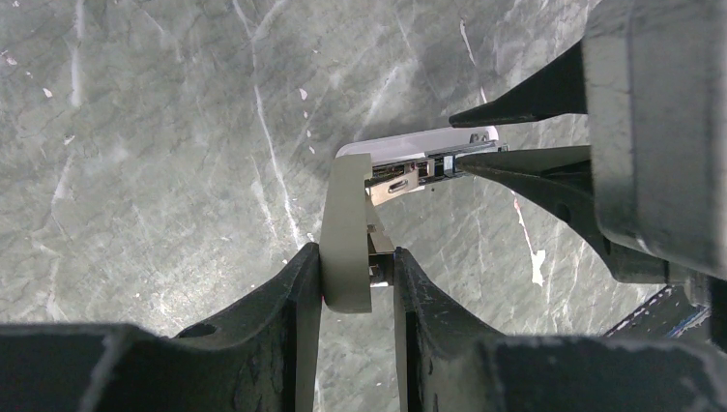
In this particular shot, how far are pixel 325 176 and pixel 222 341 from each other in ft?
0.573

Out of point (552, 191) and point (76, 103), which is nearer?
point (552, 191)

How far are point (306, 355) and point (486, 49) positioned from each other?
21.5 centimetres

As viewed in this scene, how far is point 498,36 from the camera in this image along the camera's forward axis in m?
0.248

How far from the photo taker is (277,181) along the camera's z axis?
0.755 ft

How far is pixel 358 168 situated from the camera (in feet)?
0.633

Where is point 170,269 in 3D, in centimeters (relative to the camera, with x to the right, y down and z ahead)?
(-10.2, 3.4, 22.5)

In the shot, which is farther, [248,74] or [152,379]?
[248,74]

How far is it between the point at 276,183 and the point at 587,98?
0.184 metres

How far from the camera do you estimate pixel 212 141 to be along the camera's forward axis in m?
0.212

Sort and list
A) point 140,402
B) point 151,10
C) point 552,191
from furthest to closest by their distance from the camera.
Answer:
point 151,10
point 552,191
point 140,402

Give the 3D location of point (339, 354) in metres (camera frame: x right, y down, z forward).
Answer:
(-0.016, 0.100, 0.283)

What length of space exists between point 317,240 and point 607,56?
0.204m

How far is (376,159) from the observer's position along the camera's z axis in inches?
9.08

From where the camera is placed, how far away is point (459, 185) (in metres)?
0.273

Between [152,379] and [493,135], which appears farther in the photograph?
[493,135]

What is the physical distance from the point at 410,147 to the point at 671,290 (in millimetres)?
344

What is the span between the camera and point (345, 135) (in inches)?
9.25

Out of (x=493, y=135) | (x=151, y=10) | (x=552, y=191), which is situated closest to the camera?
(x=552, y=191)

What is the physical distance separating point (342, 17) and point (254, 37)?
0.151 feet

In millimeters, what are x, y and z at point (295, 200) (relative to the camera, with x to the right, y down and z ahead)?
(-38, -3, 237)

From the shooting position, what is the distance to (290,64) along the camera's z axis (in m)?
0.213

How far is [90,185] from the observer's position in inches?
7.86
